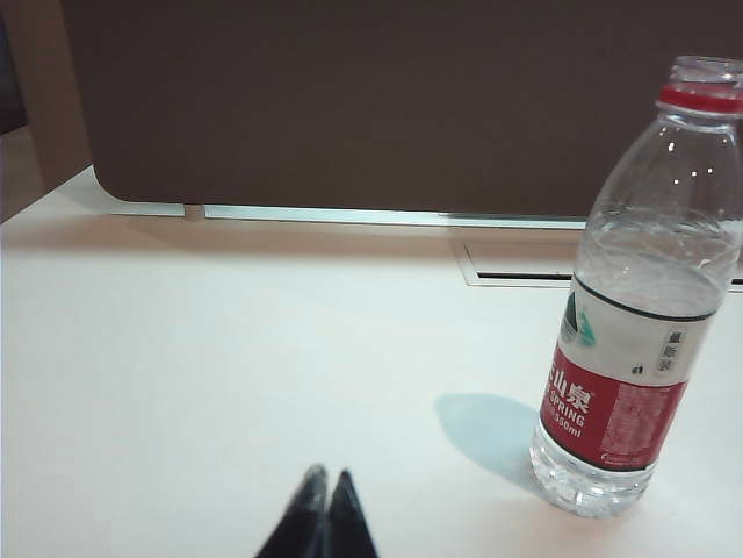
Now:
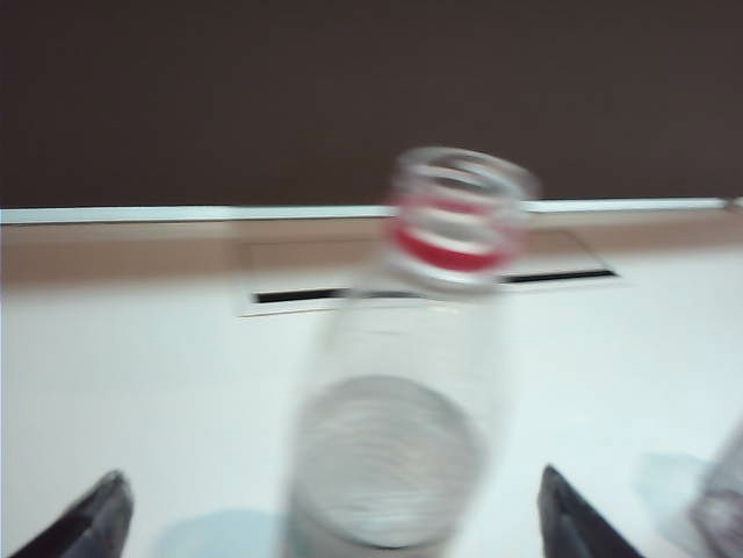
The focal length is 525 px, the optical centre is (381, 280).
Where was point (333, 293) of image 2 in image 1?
[543, 276]
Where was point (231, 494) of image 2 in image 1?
[480, 385]
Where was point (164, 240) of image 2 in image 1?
[403, 236]
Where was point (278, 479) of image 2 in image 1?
[514, 382]
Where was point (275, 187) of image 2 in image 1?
[491, 198]
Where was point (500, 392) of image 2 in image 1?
[710, 356]
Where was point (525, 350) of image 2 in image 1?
[733, 330]
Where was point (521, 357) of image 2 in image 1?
[730, 335]
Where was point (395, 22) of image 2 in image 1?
[606, 56]
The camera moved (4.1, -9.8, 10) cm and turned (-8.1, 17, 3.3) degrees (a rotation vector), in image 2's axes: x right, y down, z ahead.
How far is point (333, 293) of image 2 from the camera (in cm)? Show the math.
Same point in image 1: (543, 276)
Lens distortion: small
Without the rotation = (543, 276) rotated by (8.1, -17, -3.3) degrees = (381, 198)
Disparity in y = 198 - 293 = -95 px
Pixels from centre = 198 - 280 = -82 px
Depth = (focal length * move down - pixels from centre * move ahead) / disparity = (525 * (-9.8) - (-82) * 10) / (-95) = (-5145 - (-820)) / (-95) = -4325 / (-95) = 45.5 cm
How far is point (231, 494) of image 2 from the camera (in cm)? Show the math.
Same point in image 1: (480, 385)
Lens distortion: small
Without the rotation = (480, 385) rotated by (8.1, -17, -3.3) degrees = (326, 307)
Disparity in y = 307 - 494 = -187 px
Pixels from centre = 307 - 280 = 27 px
Depth = (focal length * move down - pixels from centre * move ahead) / disparity = (525 * (-9.8) - 27 * 10) / (-187) = (-5145 - 270) / (-187) = -5415 / (-187) = 29.0 cm
